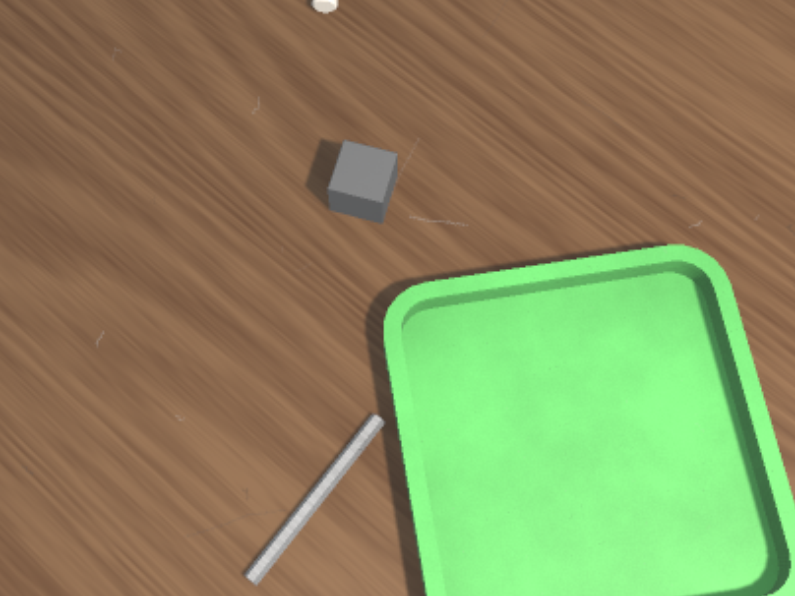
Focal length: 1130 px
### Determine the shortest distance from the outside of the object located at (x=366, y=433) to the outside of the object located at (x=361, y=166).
85 mm

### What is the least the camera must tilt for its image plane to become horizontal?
19°

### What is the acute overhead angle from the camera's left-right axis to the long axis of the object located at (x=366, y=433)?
52°

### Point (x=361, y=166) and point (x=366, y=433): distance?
113 mm

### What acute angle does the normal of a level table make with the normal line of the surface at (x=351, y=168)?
0°

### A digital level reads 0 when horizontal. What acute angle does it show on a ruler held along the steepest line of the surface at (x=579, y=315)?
0°

